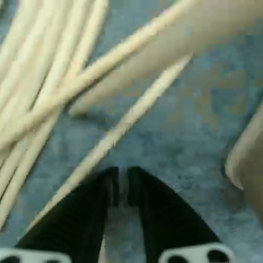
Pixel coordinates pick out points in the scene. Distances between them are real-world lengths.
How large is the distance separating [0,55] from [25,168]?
1.89 inches

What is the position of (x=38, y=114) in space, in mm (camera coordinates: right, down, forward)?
(-36, -7, 98)

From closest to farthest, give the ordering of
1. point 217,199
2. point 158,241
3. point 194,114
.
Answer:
point 158,241
point 194,114
point 217,199

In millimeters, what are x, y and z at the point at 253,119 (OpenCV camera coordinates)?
(49, -5, 99)

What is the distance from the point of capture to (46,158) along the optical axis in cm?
11.2

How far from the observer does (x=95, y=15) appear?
8.6 centimetres

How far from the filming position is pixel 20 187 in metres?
0.116

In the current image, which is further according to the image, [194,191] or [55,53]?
[194,191]

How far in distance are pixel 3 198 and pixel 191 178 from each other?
0.089 m

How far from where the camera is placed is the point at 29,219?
0.423 feet

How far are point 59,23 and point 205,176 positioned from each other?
0.291ft

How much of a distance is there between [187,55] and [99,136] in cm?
4.9

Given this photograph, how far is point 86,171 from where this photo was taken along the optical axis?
112 millimetres

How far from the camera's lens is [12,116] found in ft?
0.328

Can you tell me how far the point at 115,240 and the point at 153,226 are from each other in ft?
0.195

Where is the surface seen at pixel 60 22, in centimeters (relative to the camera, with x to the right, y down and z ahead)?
(-2.4, -3.7, 8.6)

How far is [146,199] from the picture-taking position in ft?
0.327

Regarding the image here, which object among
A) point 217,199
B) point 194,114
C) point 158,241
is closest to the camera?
point 158,241

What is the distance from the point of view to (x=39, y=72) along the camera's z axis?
92 mm

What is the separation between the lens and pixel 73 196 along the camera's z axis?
0.102 m

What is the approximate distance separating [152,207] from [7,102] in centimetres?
6.9

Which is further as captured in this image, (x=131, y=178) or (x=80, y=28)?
(x=131, y=178)

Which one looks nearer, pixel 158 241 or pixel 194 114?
pixel 158 241
